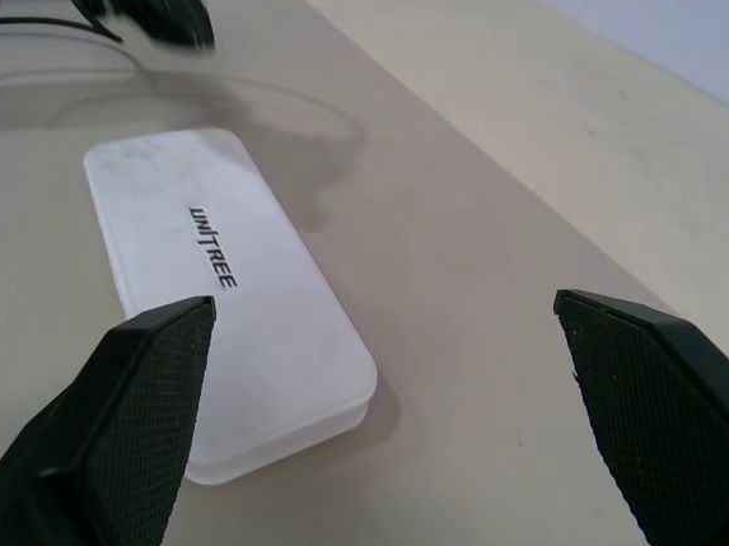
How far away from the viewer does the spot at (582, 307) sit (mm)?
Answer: 94mm
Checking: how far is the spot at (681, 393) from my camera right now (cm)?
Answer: 6.7cm
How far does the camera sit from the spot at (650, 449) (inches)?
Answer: 2.9in
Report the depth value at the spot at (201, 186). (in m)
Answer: 0.266m
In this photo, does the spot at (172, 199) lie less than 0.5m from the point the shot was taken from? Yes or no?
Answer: yes
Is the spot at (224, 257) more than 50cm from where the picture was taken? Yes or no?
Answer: no
